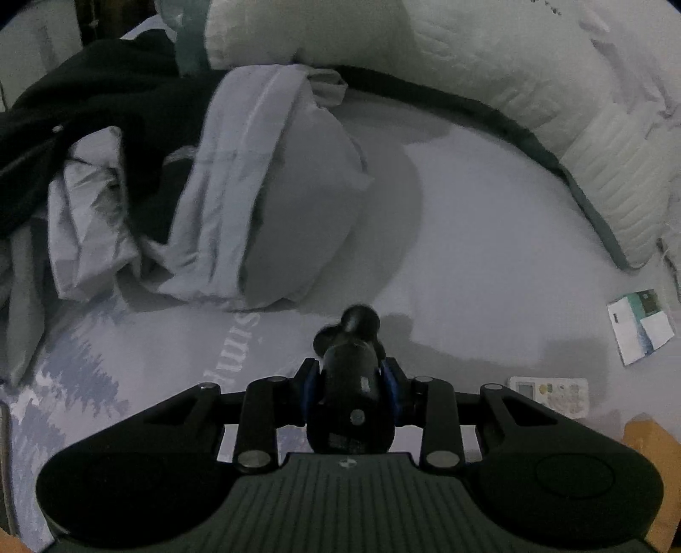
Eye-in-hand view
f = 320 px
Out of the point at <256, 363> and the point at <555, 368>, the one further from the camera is the point at <555, 368>.
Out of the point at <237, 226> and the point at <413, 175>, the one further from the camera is the point at <413, 175>.
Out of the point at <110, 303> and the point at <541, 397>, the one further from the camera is the point at <541, 397>.
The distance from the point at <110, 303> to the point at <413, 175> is 438 millimetres.
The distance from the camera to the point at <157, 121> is 241 millimetres.
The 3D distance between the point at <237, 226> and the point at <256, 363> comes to 137 millimetres.
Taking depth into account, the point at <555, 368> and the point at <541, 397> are 57 millimetres apart.
